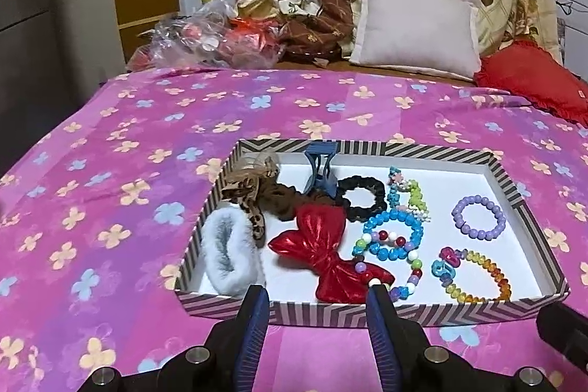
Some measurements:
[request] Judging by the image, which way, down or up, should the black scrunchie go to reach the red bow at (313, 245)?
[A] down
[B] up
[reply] A
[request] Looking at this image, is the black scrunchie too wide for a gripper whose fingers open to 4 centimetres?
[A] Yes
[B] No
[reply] A
